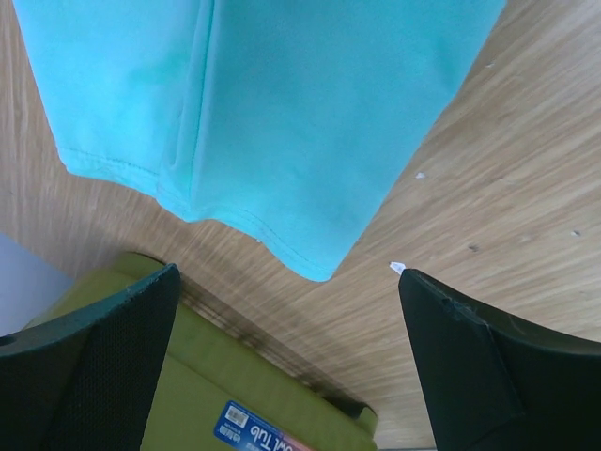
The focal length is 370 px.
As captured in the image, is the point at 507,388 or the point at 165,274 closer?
the point at 507,388

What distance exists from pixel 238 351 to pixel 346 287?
0.124 m

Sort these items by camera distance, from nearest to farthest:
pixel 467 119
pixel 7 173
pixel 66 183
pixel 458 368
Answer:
pixel 458 368, pixel 467 119, pixel 66 183, pixel 7 173

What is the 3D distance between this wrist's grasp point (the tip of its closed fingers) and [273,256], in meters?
0.120

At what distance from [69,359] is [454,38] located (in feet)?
0.508

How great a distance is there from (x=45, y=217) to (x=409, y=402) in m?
0.392

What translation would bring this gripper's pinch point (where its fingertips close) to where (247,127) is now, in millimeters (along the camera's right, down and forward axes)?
(-24, -70, 40)

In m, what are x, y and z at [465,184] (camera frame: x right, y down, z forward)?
(0.079, -0.021, 0.176)

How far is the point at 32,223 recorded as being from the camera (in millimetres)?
373

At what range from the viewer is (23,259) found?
0.438 m

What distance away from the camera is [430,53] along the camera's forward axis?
0.464 feet

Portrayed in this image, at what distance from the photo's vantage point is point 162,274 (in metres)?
0.132

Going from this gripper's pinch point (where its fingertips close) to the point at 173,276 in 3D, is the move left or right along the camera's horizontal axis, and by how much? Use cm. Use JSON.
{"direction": "left", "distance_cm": 4.5}

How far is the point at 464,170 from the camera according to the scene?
0.563ft

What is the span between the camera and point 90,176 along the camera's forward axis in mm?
252

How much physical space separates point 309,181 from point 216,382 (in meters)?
0.191

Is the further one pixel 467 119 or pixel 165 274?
pixel 467 119

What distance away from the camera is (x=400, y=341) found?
0.929ft

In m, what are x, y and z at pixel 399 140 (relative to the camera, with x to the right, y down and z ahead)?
(0.046, -0.041, 0.172)

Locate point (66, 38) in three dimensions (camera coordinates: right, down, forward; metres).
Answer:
(-0.126, -0.101, 0.195)

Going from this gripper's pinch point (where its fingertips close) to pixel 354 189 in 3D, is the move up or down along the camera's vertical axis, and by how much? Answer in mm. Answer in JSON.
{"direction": "up", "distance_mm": 39}

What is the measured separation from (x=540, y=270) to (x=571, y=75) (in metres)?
0.103

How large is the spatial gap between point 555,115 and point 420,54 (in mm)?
58

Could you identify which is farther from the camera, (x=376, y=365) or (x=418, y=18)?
(x=376, y=365)

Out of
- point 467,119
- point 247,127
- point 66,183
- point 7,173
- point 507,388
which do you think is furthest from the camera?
point 7,173

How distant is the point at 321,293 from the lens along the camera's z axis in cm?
27.7

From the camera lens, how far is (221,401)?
0.961 feet
